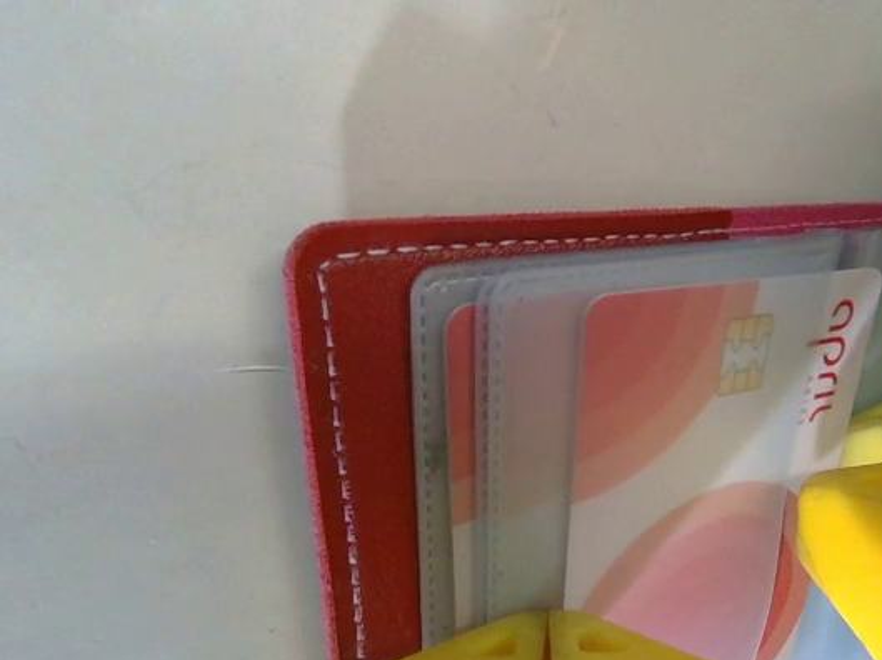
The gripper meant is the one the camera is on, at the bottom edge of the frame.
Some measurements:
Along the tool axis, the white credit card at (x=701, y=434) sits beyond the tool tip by 16 mm.
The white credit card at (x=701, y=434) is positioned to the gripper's right.
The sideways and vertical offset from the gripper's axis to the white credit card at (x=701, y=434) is 23 mm right and 25 mm up.
